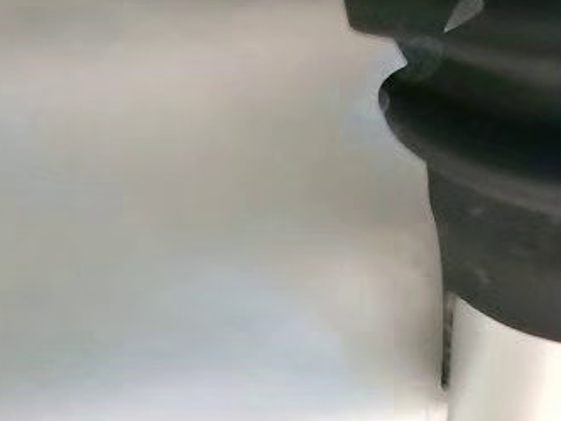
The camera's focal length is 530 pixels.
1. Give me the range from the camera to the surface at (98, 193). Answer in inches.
2.6 in
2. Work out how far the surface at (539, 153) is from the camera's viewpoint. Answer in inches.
2.1 in
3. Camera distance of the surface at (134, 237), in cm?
7.5 cm
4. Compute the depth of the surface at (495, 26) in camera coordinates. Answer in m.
0.050 m
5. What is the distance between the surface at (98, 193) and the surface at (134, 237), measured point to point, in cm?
1.1 cm
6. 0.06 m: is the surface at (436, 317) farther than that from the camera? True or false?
true
